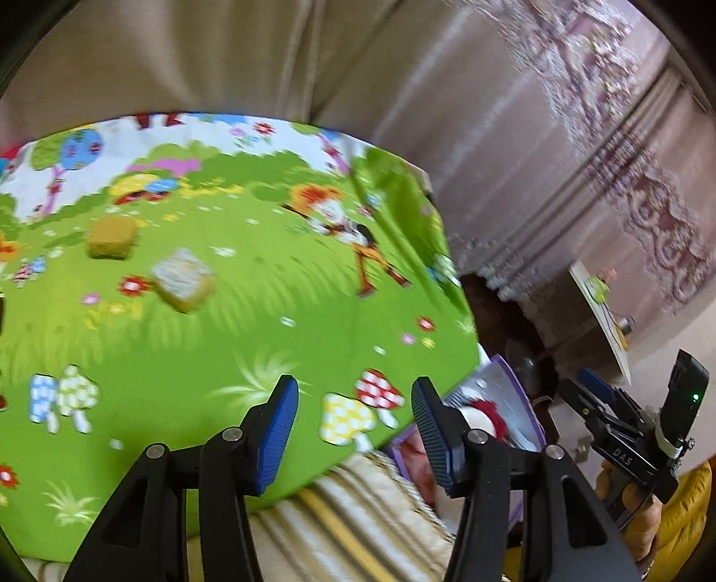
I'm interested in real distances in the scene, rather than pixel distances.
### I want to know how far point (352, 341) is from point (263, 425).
around 256 mm

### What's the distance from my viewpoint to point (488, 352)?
around 1461 mm

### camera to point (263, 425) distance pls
around 82 mm

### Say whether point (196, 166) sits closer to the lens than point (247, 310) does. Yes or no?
no

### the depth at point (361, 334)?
around 347 mm

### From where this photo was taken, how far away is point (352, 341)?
around 337 mm

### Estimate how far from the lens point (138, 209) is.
around 290 mm

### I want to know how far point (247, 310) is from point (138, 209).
around 239 mm

